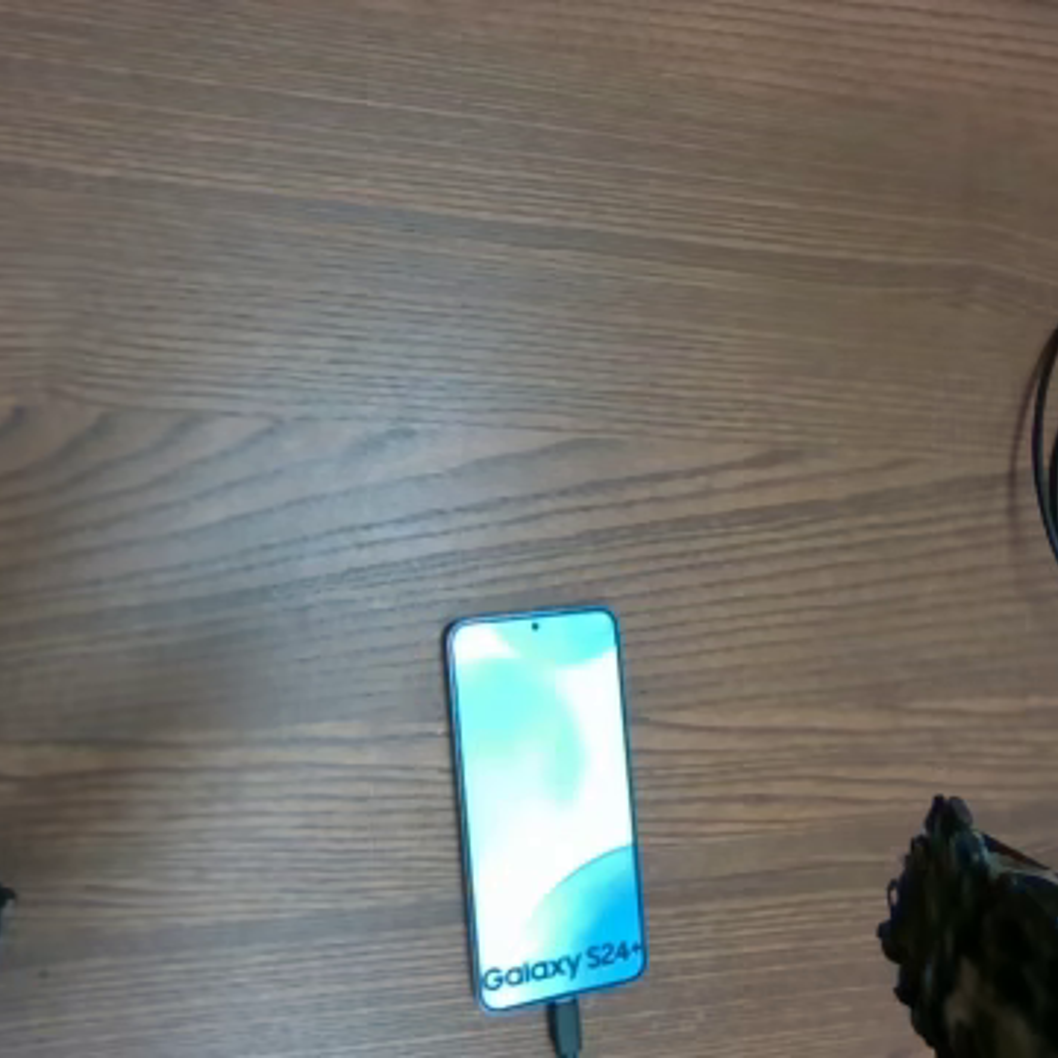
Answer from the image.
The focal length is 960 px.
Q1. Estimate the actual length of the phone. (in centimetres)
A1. 15.8 centimeters

